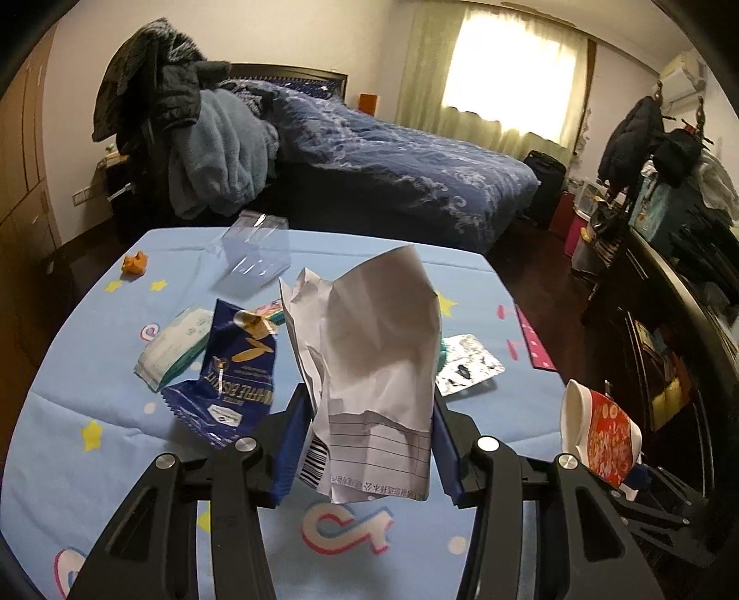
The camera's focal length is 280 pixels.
So how far is the point at (347,446) from the point at (435,480), in centimetres? No need to be exact. Number only. Answer: 11
So how far is the point at (148,452) from the point at (147,280), in centimetres? No need to be exact. Number only. Answer: 22
So how far is the point at (538,244) from the point at (513,355), in centimetres? No need to be exact. Number only. Answer: 231
Give the range difference of the point at (538,244) relative to the point at (529,374). [centimetres] No need to be exact. Number only. Answer: 178
